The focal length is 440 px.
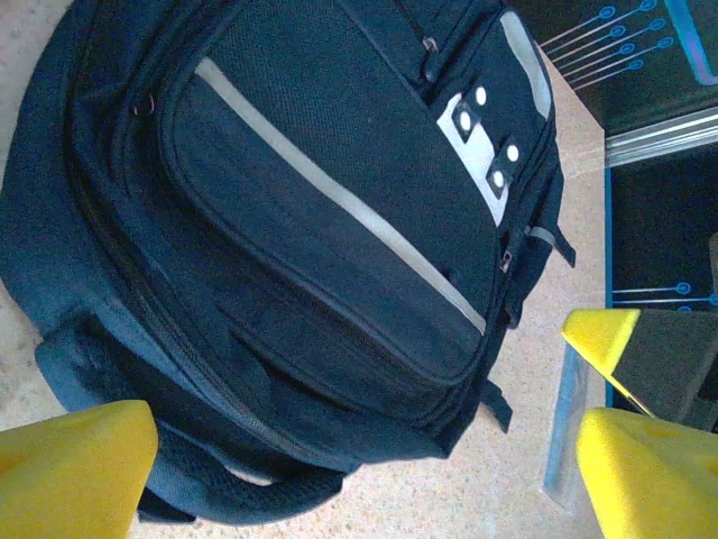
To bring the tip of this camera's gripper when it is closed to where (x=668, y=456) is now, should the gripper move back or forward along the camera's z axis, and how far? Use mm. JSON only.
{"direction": "back", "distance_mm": 25}

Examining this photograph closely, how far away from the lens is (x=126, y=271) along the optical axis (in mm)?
163

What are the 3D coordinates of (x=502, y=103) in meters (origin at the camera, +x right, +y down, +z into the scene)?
(0.123, -0.142, 0.373)

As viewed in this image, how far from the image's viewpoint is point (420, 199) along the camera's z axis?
277mm

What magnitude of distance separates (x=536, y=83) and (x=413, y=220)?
0.821ft

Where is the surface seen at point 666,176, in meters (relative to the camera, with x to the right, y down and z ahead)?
(0.506, -0.151, 0.709)

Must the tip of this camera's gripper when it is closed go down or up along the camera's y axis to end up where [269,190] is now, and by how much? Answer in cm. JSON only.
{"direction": "up", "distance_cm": 7.1}

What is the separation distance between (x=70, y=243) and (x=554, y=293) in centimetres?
52.5

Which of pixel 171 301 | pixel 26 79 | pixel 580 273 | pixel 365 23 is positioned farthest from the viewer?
pixel 580 273

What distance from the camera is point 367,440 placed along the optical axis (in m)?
0.221

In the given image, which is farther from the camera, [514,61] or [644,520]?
[514,61]

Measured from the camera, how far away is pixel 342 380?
22.8cm

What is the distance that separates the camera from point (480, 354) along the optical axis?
0.962 feet

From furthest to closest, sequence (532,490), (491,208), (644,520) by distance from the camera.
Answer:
(532,490) > (491,208) > (644,520)

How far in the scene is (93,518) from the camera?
0.246 feet

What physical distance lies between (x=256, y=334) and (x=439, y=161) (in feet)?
0.558

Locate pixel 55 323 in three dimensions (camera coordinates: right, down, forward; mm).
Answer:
(-120, 22, 171)

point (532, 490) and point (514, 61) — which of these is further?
point (532, 490)

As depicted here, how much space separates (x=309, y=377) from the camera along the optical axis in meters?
0.217

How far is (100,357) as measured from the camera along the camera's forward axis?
0.550ft

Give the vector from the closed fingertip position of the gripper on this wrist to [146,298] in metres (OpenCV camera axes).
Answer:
(-0.080, -0.023, 0.068)

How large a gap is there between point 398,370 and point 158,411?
4.97 inches

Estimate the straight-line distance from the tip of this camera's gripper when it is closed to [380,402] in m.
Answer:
0.155

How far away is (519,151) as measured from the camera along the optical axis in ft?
1.277

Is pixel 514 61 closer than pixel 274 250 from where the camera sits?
No

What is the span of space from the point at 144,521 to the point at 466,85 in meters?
0.349

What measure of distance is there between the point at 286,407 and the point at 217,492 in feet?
0.145
